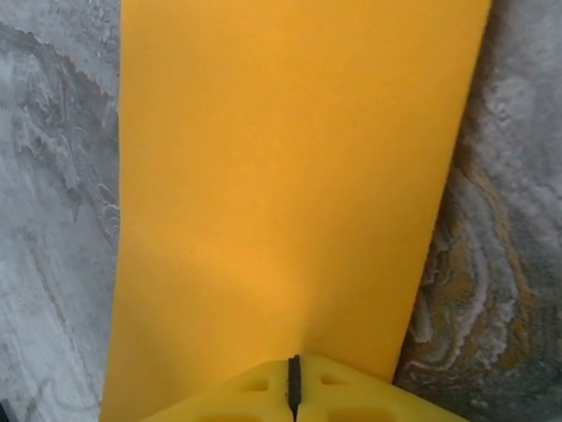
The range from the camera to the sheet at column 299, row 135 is 3.5 inches.
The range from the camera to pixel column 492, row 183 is 2.6 inches.
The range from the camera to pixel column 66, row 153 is 7.8 inches.
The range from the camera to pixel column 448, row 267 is 2.8 inches.
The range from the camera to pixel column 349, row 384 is 3.1 inches.
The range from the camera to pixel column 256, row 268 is 4.1 inches.
